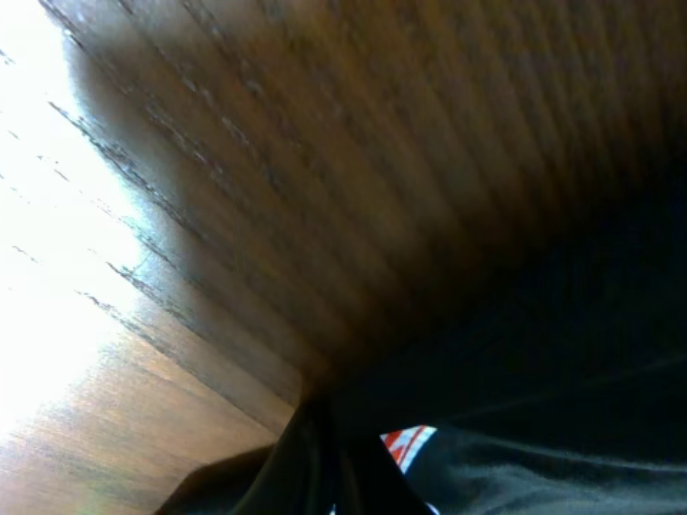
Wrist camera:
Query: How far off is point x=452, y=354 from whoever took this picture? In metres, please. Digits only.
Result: 0.089
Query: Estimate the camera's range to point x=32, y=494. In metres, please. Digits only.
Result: 0.102
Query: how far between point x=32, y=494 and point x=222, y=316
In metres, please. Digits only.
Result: 0.073
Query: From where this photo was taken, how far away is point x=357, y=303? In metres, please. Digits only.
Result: 0.077
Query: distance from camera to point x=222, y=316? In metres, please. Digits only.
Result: 0.074
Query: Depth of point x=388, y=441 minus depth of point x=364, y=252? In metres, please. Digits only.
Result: 0.029
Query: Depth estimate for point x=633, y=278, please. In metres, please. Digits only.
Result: 0.085
